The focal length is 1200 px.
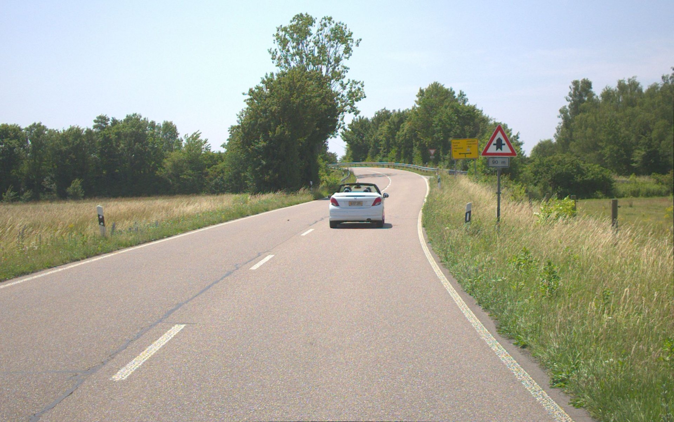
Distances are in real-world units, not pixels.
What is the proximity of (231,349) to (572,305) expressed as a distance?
4049 mm

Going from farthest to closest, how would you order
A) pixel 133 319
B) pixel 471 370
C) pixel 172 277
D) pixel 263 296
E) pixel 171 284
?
pixel 172 277
pixel 171 284
pixel 263 296
pixel 133 319
pixel 471 370

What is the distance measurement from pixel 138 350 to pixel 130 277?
831 centimetres

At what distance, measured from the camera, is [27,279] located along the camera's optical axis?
18849 mm

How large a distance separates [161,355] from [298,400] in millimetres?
2560

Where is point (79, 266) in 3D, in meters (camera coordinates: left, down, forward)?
(4.59, 1.06, 21.61)

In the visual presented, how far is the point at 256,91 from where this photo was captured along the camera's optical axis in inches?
3120

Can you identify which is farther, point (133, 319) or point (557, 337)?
point (133, 319)

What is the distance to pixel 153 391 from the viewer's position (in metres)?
8.98

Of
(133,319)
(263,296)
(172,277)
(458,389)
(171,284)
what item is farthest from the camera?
(172,277)

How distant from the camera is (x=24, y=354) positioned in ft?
35.4

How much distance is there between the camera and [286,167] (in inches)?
2957

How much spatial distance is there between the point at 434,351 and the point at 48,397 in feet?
13.0

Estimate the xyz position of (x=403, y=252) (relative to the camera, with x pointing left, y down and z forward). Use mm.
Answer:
(-1453, 955, 25434)

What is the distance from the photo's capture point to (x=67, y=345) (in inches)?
445

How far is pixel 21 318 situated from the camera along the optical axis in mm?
13694

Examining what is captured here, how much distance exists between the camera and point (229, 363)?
1043 centimetres

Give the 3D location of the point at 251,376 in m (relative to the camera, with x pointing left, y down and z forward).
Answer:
(0.67, 1.36, 9.68)

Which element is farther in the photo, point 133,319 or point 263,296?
point 263,296

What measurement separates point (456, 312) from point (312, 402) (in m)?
6.23

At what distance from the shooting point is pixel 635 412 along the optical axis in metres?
7.50

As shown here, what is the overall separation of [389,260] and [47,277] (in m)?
6.84
